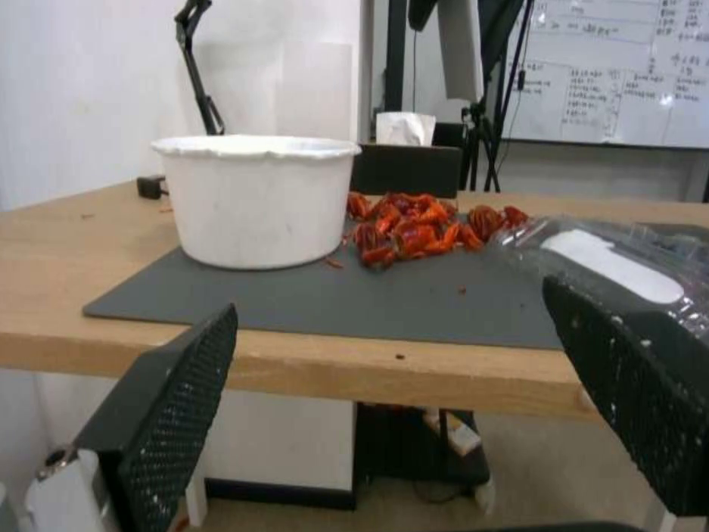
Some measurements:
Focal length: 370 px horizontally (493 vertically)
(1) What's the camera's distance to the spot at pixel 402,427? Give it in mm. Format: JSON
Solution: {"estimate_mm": 1302}
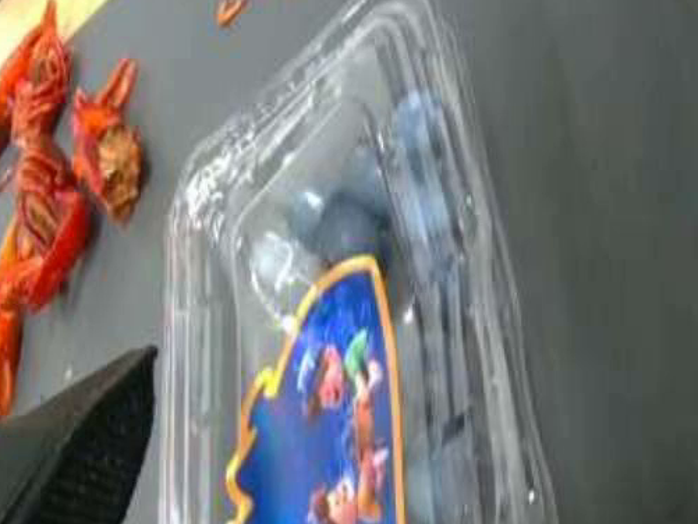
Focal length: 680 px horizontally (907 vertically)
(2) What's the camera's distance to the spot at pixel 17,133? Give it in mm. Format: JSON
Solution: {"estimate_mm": 397}
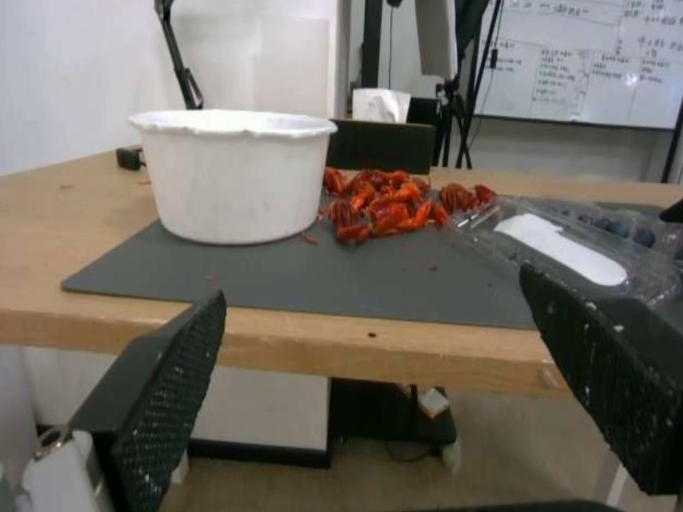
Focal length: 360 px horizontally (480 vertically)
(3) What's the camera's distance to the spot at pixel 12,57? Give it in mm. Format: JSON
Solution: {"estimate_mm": 828}
